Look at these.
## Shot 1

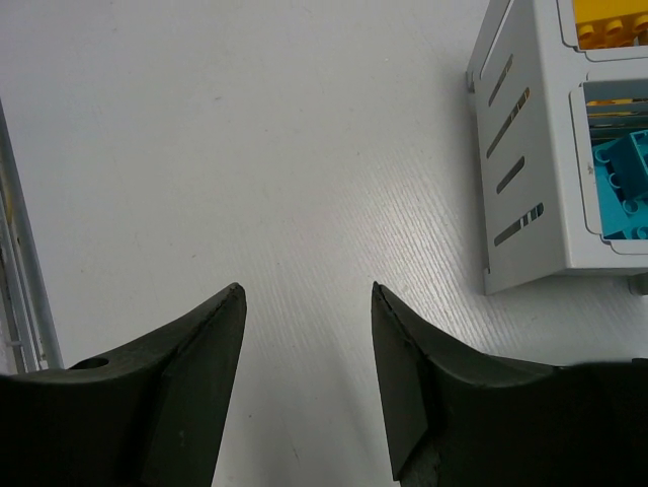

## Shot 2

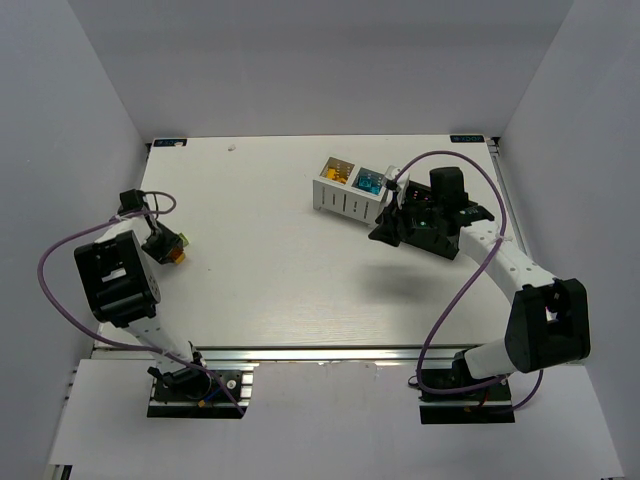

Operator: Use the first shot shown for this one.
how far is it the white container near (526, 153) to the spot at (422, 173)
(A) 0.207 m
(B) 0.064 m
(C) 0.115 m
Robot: (C)
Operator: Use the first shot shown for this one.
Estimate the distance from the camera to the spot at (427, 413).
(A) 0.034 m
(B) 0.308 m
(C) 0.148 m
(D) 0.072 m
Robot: (D)
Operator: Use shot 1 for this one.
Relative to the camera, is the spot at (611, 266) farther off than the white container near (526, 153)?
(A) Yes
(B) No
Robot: (B)
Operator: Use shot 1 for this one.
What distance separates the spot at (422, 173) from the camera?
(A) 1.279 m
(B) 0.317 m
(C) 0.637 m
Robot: (B)
